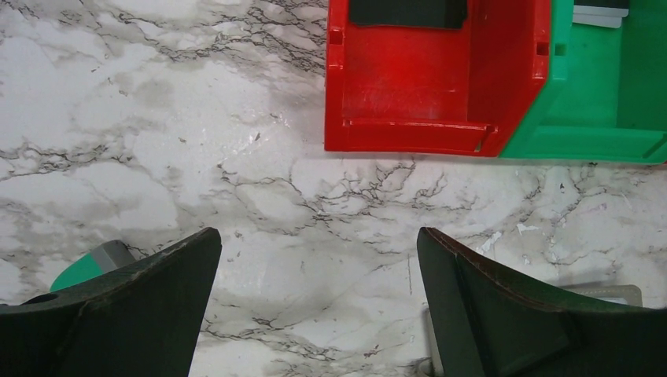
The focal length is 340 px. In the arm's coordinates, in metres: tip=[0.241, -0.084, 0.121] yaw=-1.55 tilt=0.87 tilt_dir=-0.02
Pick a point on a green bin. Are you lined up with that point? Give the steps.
Green bin: pixel (596, 117)
Spot straight below the gripper: (318, 216)
Offset right in the image ≈ 0.219 m
Offset up in the image ≈ 0.076 m
Image right, in the arm's axes = (cos(yaw), sin(yaw)) = (cos(-1.55), sin(-1.55)) = (0.021, -1.000)
Image up, in the arm's axes = (-sin(yaw), cos(yaw)) = (1.000, 0.021)
Move = offset right × image right + offset up × image up = 0.219 × (0.021, -1.000) + 0.076 × (1.000, 0.021) = (0.081, -0.217) m
Goal = tip + move = (0.241, -0.084) + (0.081, -0.217) = (0.322, -0.301) m
Length of the move = √(0.081² + (-0.217)²) = 0.232 m
Lined up (within 0.02 m)? 0.232 ≥ 0.02, so no
